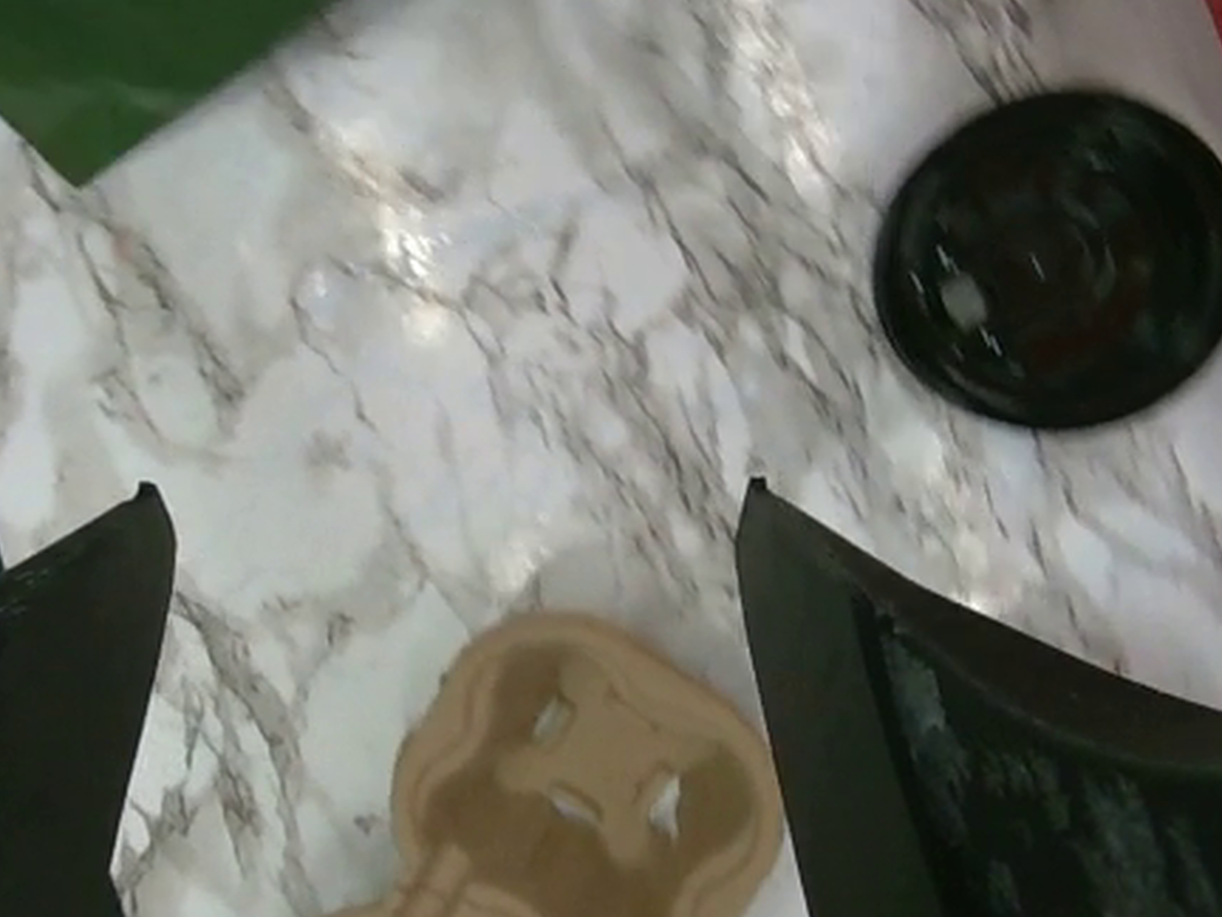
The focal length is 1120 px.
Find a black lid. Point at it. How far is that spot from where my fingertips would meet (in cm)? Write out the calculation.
Where the fingertips would meet: pixel (451, 529), depth ≈ 14.9 cm
Black lid: pixel (1062, 256), depth ≈ 30.0 cm
Ahead = object depth − fingertip depth = 30.0 − 14.9 = 15.1 cm
Right of the fingertips ≈ 16.0 cm
Down from the fingertips ≈ -5.4 cm
Straight-line distance = √(ahead² + right² + down²) = √(15.1² + 16.0² + (-5.4)²) = 22.7 cm
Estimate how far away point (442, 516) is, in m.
0.370
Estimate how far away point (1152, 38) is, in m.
0.305
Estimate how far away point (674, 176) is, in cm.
34.2
